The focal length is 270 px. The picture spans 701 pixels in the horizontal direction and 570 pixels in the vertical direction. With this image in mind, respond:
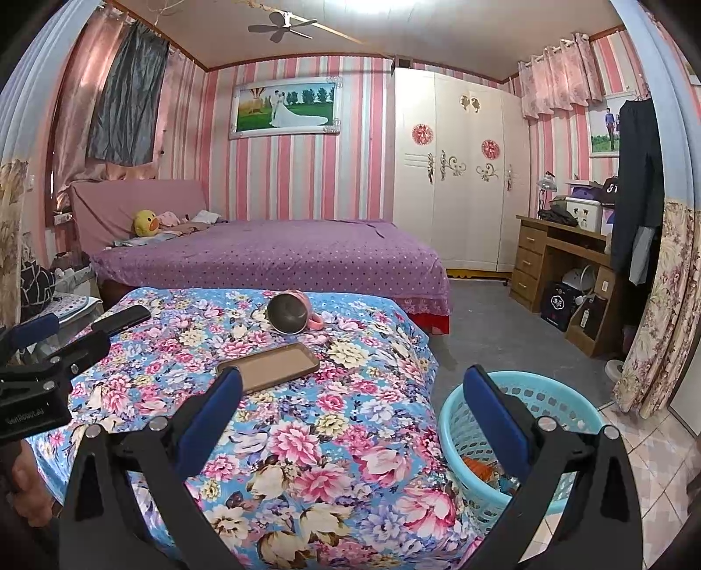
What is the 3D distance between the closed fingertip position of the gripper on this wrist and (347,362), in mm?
280

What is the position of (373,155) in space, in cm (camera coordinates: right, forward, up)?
(25.3, 284.6, 152.0)

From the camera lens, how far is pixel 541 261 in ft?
5.627

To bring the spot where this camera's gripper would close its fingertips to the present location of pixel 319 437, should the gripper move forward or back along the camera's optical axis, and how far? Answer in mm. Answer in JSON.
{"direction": "forward", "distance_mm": 136}

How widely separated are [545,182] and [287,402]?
2.445 meters

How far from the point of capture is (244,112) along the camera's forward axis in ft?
8.459

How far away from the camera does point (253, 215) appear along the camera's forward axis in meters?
3.017

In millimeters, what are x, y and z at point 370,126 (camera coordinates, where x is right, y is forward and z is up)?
(224, 2728, 1862)

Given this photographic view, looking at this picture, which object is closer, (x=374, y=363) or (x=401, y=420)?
(x=401, y=420)

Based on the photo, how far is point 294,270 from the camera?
1170 millimetres

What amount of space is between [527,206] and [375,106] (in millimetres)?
2074

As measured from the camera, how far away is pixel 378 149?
111.03 inches

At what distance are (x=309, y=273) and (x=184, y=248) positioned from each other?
806 millimetres

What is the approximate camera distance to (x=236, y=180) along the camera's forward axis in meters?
2.864

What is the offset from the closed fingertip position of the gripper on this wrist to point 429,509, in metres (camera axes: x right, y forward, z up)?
(0.070, 0.047, -0.165)

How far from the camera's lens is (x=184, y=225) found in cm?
213.3

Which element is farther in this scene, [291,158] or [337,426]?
[291,158]

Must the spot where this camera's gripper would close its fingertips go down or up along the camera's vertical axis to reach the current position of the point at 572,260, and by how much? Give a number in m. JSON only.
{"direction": "up", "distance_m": 0.255}

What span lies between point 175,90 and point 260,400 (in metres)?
3.316

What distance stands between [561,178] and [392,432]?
9.367 feet

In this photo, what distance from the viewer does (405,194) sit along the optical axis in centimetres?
240.1

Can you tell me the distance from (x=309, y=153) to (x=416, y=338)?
9.381 ft

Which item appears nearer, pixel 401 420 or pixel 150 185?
pixel 401 420

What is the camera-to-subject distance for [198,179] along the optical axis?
281.1cm

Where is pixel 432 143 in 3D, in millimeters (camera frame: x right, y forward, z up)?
(785, 2252, 1393)

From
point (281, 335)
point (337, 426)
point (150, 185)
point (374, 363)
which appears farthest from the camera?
point (150, 185)

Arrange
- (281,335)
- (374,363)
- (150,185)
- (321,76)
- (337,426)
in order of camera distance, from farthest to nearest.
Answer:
(321,76) > (150,185) > (281,335) > (374,363) > (337,426)
